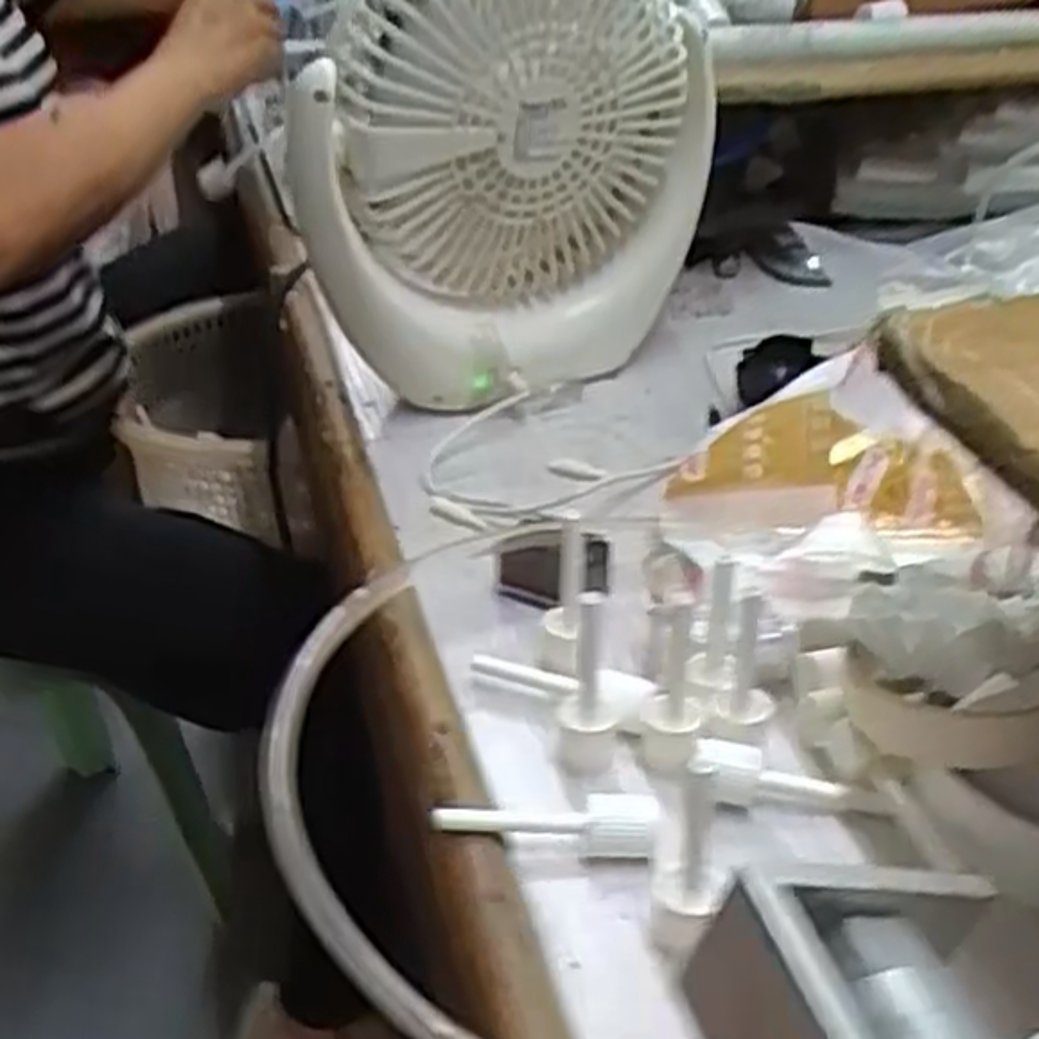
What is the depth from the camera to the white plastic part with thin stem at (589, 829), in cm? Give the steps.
Opposite edges: (432, 827), (658, 827)
Physical size parallel to the image plane ≈ 6.8 cm
Apparent size = 658 - 432 = 226 px
Focal length ≈ 1260 px
Depth = focal length * physical size / apparent size = 1260 * 6.8 / 226 = 37.9 cm
